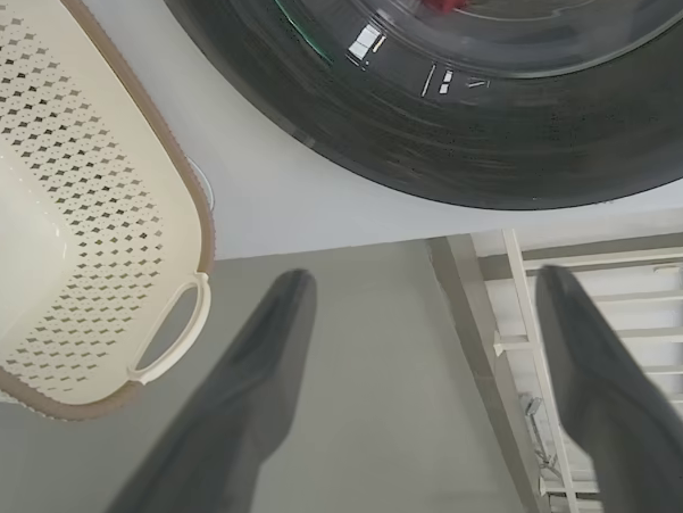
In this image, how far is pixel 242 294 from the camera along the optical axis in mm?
780

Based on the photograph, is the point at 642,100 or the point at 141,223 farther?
the point at 141,223

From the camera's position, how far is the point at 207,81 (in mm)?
466

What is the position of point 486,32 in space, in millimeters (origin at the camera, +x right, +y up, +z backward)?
(110, 170, -401)

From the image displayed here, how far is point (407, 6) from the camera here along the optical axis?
414 millimetres

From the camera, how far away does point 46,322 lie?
20.42 inches

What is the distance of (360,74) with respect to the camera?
15.47 inches

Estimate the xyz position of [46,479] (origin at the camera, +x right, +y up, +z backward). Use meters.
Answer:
(-0.256, -0.194, -0.546)

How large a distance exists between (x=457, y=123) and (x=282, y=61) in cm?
13.3

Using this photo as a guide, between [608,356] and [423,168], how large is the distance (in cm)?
35.5

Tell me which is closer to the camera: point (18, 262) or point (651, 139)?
point (651, 139)

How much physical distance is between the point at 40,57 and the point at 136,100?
7.6 centimetres

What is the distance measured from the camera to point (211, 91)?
0.471 m

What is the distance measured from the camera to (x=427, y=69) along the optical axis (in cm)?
40.2

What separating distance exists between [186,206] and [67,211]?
0.116m

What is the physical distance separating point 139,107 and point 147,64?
3.6 cm

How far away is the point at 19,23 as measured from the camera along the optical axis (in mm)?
428

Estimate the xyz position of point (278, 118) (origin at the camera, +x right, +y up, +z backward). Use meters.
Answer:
(-0.045, 0.101, -0.413)

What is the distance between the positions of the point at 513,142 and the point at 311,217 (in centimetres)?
22.2

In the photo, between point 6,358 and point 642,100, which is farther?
point 6,358

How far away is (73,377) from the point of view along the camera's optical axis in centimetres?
45.0
